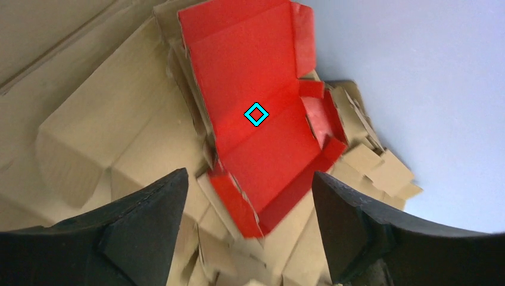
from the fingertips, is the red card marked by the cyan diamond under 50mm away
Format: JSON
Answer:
{"result": false}
